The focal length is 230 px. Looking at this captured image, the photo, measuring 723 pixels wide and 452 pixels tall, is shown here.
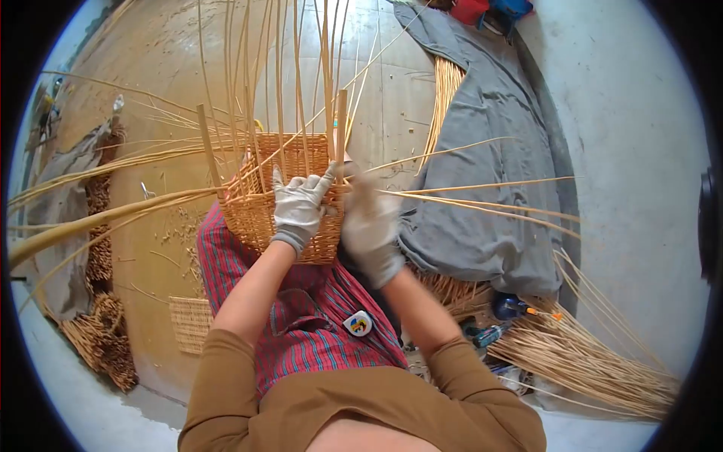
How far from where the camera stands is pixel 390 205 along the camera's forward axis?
86.1cm

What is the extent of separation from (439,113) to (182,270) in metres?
1.308

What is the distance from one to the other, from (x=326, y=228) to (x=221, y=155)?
589mm

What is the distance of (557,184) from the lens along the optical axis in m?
1.026

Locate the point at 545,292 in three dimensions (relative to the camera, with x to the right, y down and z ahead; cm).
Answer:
(87.4, 32.0, 81.8)

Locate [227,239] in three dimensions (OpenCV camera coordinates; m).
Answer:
(-0.307, 0.032, 0.464)

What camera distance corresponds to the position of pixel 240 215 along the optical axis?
0.472 metres

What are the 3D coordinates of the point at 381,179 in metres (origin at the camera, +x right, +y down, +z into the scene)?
(0.076, -0.183, 0.902)

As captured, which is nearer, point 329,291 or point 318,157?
point 329,291

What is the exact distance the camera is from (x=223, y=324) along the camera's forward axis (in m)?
0.276

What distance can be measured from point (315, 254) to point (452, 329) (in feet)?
1.239

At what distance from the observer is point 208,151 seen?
1.155 ft

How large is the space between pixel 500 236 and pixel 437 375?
0.639 m

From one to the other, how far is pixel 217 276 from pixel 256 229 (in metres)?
0.146

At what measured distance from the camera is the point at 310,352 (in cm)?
39.1

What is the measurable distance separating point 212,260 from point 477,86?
1.233m

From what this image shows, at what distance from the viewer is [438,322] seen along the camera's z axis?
0.347 m

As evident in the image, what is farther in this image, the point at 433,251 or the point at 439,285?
the point at 439,285

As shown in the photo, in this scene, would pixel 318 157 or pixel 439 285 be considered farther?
pixel 439 285

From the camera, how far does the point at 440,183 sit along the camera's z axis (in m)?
0.794

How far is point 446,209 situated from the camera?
0.778 meters
